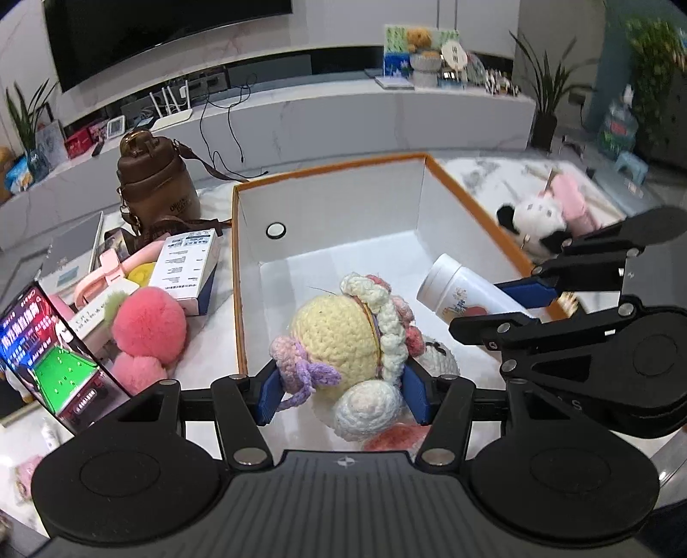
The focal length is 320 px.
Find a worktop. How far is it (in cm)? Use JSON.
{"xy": [485, 180], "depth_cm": 50.6}
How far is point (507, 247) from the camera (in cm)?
23.5
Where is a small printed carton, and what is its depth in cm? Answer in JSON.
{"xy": [185, 268], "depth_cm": 34.7}
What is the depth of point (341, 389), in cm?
13.2
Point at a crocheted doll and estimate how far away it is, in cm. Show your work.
Location: (344, 339)
Edges: (290, 326), (400, 376)
Size in pixels = sqrt((400 - 290)**2 + (376 - 326)**2) = 121 px
True size ~ 5.4 cm
Depth = focal length * true size / size in pixels = 320 * 5.4 / 121 = 14.3 cm
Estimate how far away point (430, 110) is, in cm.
127.9
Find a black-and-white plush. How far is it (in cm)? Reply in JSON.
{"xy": [533, 220], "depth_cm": 34.3}
